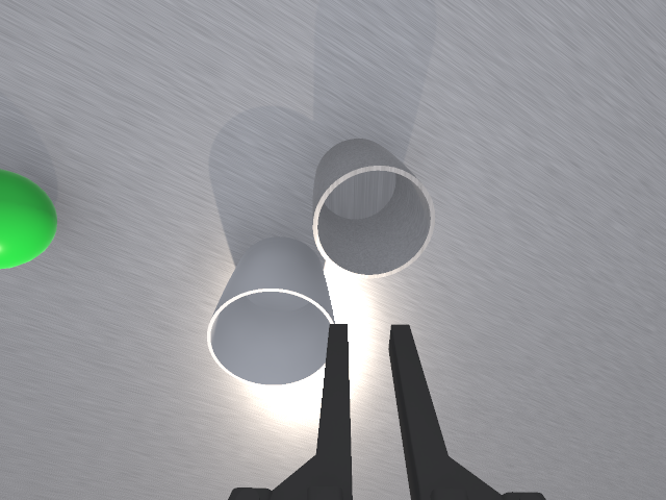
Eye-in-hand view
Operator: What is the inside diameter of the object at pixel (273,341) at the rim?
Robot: ~6.4 cm
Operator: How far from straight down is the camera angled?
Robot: ~28 degrees
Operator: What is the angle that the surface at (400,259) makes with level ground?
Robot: ~89 degrees
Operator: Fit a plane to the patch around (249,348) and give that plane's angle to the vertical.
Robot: ~4 degrees
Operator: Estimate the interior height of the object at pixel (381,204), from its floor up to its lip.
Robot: ~6.3 cm
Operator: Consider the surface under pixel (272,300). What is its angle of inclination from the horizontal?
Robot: ~0 degrees
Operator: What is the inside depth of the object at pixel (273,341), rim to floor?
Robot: ~6.1 cm
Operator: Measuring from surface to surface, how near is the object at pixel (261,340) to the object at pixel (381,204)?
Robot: ~2.1 cm
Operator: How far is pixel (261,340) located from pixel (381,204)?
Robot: ~11.4 cm
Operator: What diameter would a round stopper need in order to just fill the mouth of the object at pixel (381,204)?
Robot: ~5.1 cm
